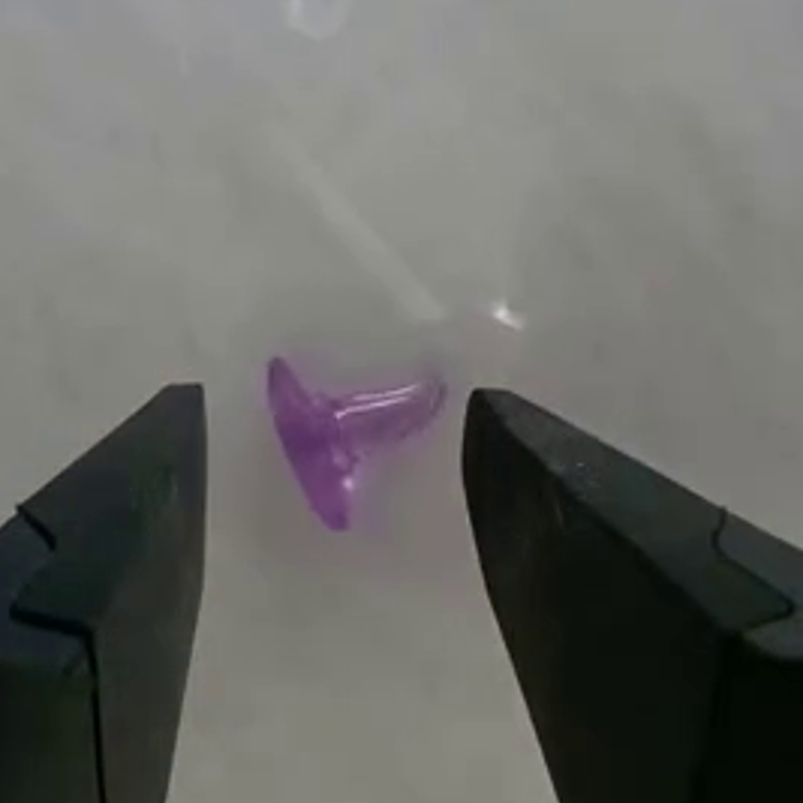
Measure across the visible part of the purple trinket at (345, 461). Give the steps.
Actual size ≈ 1.9 cm
Endpoints: (337, 528), (354, 391)
Size in pixels = sqrt((354 - 337)^2 + (528 - 391)^2) = 138 px
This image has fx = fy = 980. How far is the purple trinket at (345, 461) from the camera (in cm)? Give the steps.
Distance from the camera = focal length * actual size / size in pixels = 980 * 1.9 / 138 = 13.5 cm
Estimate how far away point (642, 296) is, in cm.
12.4
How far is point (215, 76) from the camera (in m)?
0.143
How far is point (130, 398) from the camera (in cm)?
14.8
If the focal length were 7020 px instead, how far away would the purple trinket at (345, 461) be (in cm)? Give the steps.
Distance from the camera = focal length * actual size / size in pixels = 7020 * 1.9 / 138 = 96.7 cm
